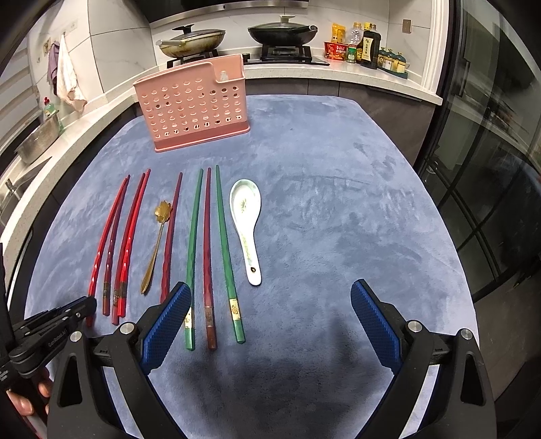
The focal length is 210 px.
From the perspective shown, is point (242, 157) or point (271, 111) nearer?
point (242, 157)

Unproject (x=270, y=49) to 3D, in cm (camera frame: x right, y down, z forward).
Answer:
(-0.9, -83.2, 72.0)

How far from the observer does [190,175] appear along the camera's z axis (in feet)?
0.945

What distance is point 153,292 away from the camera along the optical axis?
0.598 ft

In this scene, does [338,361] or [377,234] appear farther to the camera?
[377,234]

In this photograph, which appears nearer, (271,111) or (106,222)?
(106,222)

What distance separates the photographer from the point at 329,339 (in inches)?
6.09

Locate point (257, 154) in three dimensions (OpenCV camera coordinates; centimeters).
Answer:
(-2.3, -11.3, 31.1)

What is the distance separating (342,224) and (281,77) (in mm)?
636

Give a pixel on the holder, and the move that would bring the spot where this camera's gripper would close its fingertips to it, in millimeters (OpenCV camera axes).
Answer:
[194, 105], offset (-128, -236, 155)

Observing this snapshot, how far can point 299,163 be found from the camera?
29.4 cm

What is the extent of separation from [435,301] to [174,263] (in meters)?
0.283

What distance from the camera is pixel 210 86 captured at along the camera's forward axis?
0.874ft

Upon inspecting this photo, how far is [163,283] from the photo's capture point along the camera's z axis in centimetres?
18.3

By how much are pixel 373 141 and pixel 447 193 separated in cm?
77.9

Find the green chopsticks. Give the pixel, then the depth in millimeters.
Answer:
(192, 257), 204 millimeters

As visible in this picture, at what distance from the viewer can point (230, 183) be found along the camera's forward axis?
0.273 metres

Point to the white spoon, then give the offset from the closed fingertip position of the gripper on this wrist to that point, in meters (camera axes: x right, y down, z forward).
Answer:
(248, 230), offset (-0.026, -0.033, 0.088)

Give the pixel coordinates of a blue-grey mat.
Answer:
[338,219]

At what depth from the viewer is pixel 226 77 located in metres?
0.304

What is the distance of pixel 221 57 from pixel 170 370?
1.471ft
